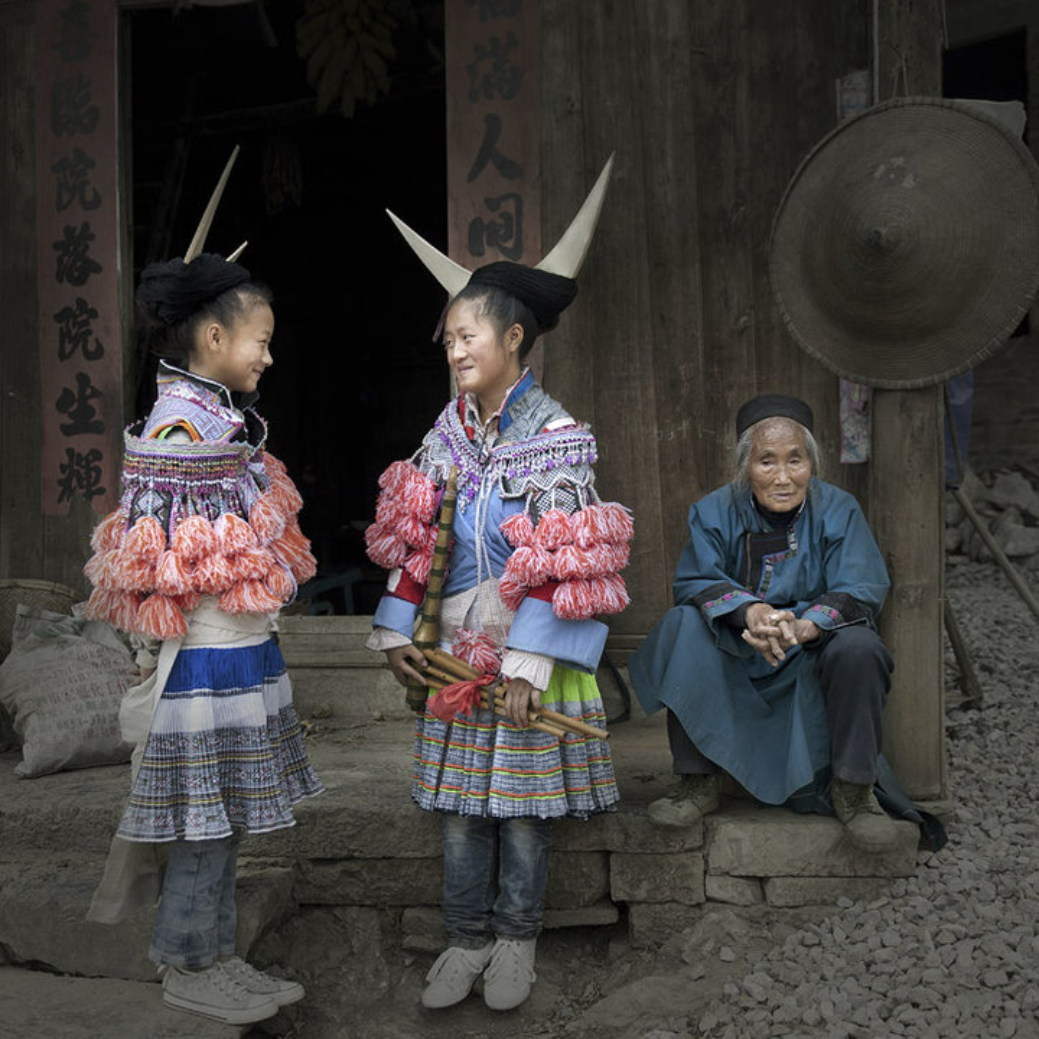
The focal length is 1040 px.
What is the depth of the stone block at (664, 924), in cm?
328.5
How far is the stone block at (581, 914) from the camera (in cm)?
333.0
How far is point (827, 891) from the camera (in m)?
3.195
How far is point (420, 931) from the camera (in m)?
3.359
